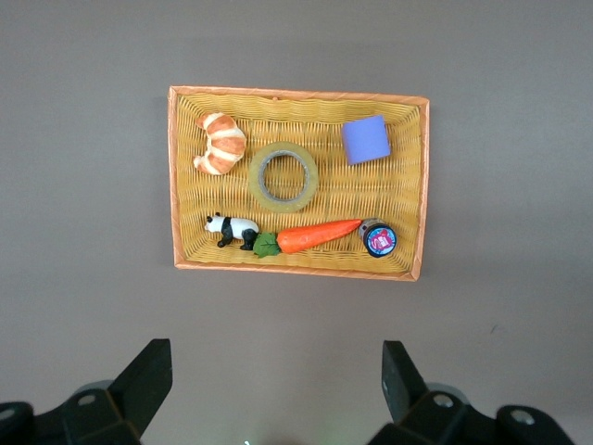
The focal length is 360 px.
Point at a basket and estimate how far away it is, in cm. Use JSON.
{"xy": [385, 189], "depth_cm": 61.3}
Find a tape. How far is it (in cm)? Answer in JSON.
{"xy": [279, 148], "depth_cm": 56.7}
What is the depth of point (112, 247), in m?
0.644
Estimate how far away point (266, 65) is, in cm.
59.5
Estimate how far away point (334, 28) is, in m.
0.583
